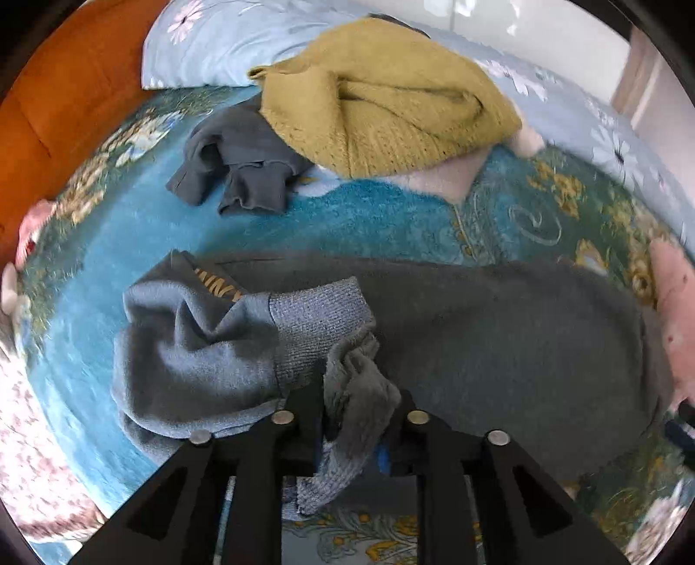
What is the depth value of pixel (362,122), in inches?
Approximately 8.1 in
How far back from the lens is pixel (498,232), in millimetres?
Approximately 244 mm
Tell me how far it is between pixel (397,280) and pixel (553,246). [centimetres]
Approximately 20.3 cm
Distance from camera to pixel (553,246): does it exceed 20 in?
Nope
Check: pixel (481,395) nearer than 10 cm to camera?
Nope
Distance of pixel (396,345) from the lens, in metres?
Approximately 0.201 m
